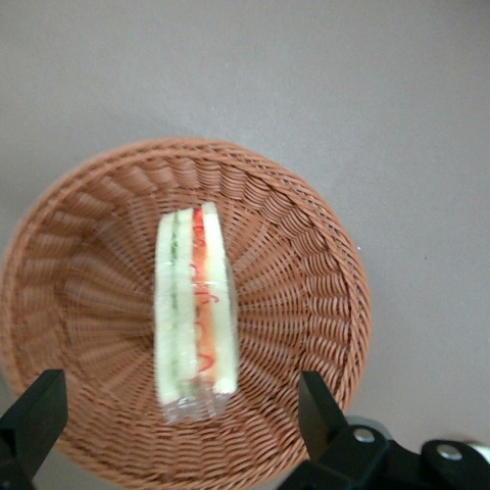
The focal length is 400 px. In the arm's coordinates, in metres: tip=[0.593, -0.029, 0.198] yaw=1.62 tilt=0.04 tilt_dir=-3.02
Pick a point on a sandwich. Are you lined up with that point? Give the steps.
Sandwich: at (195, 296)
Where the gripper would land: (195, 314)
Gap right in the picture ≈ -0.001 m
Gap up in the picture ≈ 0.009 m
Picture right, in the arm's axes = (cos(yaw), sin(yaw)) = (cos(1.62), sin(1.62)) = (-0.049, 0.999)
Picture up, in the arm's axes = (-sin(yaw), cos(yaw)) = (-0.999, -0.049)
Move = gap right · picture right + gap up · picture up = -0.001 · (-0.049, 0.999) + 0.009 · (-0.999, -0.049) = (-0.009, -0.001) m
New position = tip + move = (0.593, -0.029) + (-0.009, -0.001) = (0.584, -0.030) m
Length of the move = √((-0.009)² + (-0.001)²) = 0.009 m
Lined up (within 0.02 m)? 0.009 < 0.02, so yes
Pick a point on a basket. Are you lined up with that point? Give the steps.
Basket: at (304, 235)
Where the gripper would land: (195, 314)
Gap right in the picture ≈ 0.085 m
Gap up in the picture ≈ 0.043 m
Picture right, in the arm's axes = (cos(yaw), sin(yaw)) = (cos(1.62), sin(1.62)) = (-0.049, 0.999)
Picture up, in the arm's axes = (-sin(yaw), cos(yaw)) = (-0.999, -0.049)
Move = gap right · picture right + gap up · picture up = 0.085 · (-0.049, 0.999) + 0.043 · (-0.999, -0.049) = (-0.047, 0.083) m
New position = tip + move = (0.593, -0.029) + (-0.047, 0.083) = (0.546, 0.054) m
Length of the move = √((-0.047)² + 0.083²) = 0.095 m
Lined up (within 0.02 m)? 0.095 ≥ 0.02, so no
